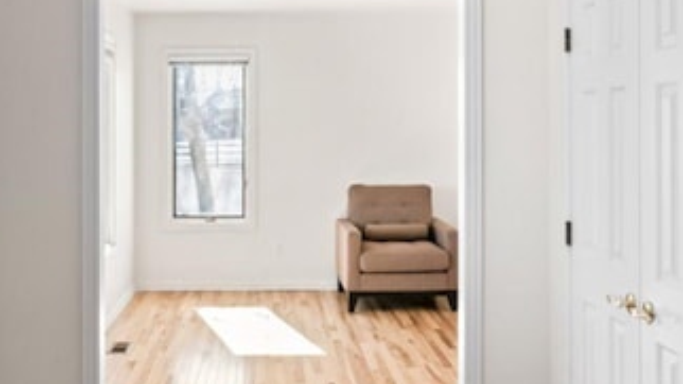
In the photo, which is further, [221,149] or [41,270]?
[221,149]

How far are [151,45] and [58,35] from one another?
4.35 metres

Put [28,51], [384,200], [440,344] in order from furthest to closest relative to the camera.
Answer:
1. [384,200]
2. [440,344]
3. [28,51]

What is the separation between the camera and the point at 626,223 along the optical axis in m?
2.83

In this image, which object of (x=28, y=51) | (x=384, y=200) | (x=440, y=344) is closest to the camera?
(x=28, y=51)

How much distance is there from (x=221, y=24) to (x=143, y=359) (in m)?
3.33

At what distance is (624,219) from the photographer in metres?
2.85

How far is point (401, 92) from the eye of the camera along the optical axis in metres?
7.77

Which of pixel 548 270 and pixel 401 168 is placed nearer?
pixel 548 270

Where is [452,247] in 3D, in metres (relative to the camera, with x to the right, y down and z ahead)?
(0.85, 0.42, 6.82)

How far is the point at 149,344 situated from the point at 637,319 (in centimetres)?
378

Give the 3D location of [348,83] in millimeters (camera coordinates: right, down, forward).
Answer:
(61, -956, 7729)

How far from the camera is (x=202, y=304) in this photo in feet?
23.5

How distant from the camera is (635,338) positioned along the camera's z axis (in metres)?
2.80

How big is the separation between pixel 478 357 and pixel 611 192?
937 mm

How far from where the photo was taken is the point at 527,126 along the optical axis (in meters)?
3.49

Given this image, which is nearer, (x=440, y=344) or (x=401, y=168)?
(x=440, y=344)

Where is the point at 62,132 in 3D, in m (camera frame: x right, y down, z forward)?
(-1.09, -0.23, 3.35)

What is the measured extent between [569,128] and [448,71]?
458 centimetres

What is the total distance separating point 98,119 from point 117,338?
118 inches

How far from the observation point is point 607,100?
2959 millimetres

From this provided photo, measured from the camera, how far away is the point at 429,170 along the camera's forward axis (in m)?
7.81

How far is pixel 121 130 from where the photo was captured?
712 cm
